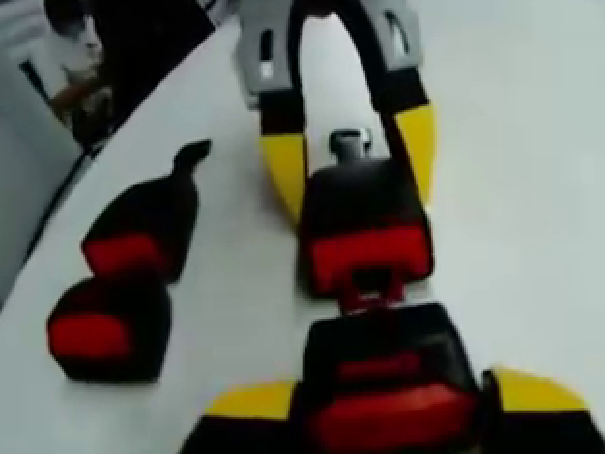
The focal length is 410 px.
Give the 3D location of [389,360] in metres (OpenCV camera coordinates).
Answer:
(0.022, 0.036, 0.105)

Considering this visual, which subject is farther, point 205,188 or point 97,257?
point 205,188

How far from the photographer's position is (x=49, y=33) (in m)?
1.412

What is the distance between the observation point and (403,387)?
97 millimetres

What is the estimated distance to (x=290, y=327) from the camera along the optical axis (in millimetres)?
161

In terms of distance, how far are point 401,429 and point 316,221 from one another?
0.090 metres

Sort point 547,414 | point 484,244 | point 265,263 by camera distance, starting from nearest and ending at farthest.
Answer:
point 547,414 < point 484,244 < point 265,263

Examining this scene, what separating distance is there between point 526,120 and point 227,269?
8.90 inches

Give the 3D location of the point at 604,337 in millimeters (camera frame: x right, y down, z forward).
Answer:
(109, 44, 118)

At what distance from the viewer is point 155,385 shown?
0.490ft

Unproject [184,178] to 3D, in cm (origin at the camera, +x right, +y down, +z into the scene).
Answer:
(-7.0, -2.7, 23.5)

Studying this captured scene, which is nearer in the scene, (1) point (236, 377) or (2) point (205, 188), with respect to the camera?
(1) point (236, 377)

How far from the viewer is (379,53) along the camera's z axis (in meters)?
0.184

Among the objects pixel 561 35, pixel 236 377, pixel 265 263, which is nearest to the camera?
pixel 236 377

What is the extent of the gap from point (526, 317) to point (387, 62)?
13.2cm

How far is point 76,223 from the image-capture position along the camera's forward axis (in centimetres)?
26.8

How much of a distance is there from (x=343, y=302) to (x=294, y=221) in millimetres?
70

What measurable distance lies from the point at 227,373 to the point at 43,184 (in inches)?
10.35

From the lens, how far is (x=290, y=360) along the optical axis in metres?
0.148

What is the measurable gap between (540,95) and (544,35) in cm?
24.5

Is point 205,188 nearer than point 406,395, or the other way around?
point 406,395

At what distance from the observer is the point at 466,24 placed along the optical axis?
522 mm

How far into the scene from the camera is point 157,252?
7.16 inches
